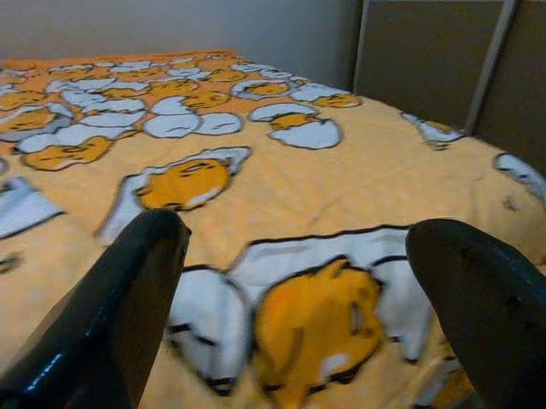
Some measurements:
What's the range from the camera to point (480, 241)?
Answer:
Roughly 79 mm from the viewpoint.
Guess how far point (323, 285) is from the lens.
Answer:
Roughly 338 mm.
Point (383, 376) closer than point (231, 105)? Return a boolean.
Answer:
True
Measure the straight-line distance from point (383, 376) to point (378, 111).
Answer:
516 mm or so.
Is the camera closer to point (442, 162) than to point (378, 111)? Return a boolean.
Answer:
True
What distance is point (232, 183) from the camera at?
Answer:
That's 451 mm.
